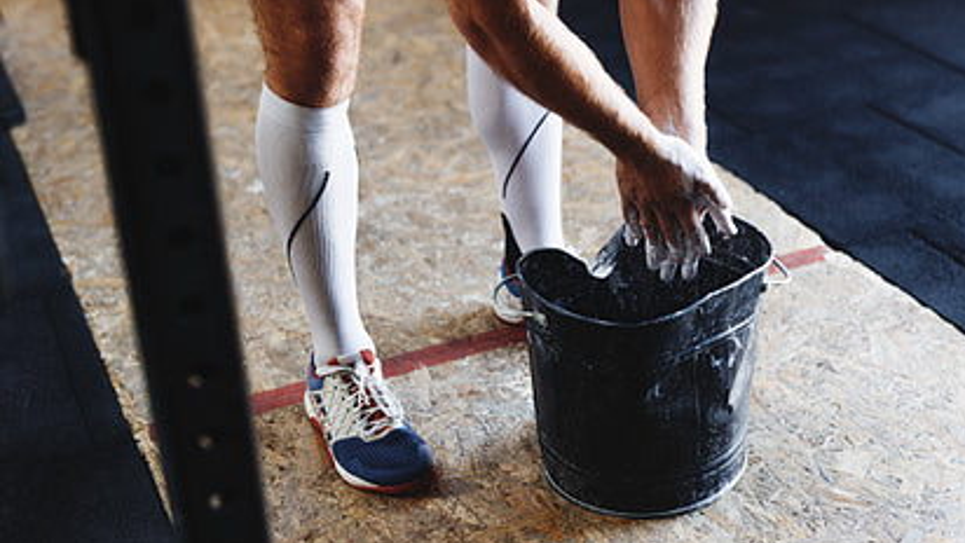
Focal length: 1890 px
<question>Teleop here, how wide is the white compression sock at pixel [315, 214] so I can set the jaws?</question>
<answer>0.11 metres</answer>
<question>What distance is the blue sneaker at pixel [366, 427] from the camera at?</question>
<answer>2.47 metres</answer>
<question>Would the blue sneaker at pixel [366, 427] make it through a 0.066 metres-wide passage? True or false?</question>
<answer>false</answer>
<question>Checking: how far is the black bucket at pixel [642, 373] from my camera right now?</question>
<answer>2.27 metres</answer>
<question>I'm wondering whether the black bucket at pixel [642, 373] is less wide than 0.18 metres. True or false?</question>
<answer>false</answer>
